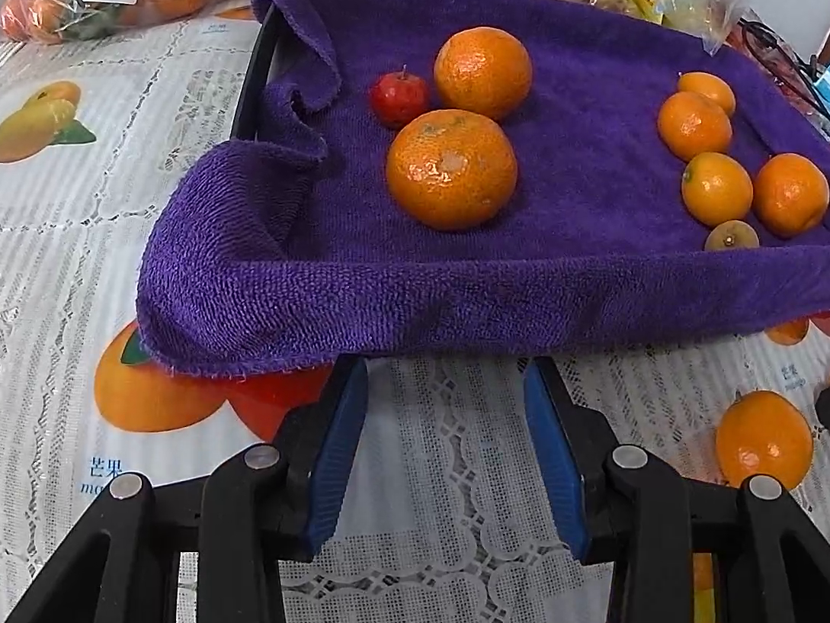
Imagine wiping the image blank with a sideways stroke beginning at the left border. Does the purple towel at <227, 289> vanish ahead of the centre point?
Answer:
Yes
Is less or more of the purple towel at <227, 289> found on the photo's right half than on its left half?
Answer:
Less
